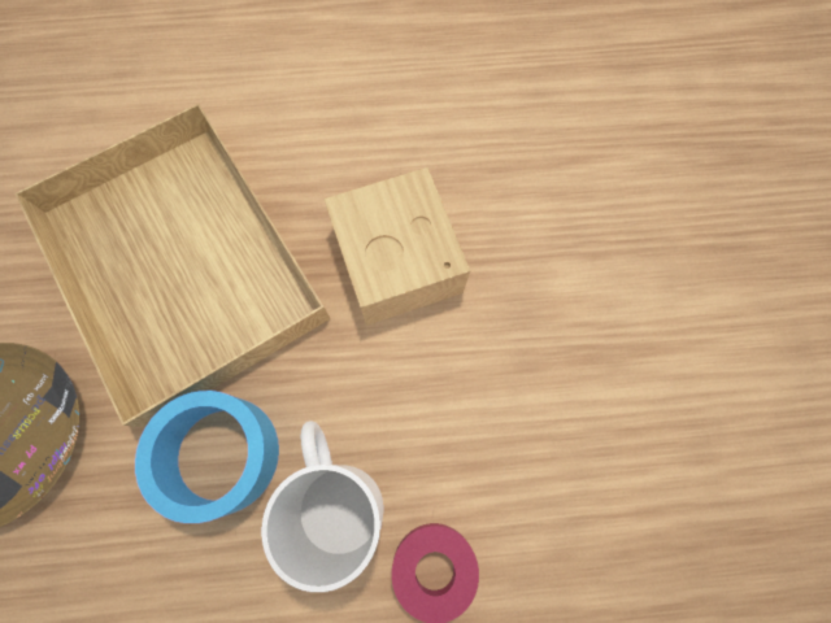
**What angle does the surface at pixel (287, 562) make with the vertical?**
about 1 degree

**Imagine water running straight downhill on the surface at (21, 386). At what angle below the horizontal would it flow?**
about 0 degrees

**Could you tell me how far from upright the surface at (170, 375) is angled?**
about 90 degrees

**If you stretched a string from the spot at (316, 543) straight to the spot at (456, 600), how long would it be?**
about 12 centimetres

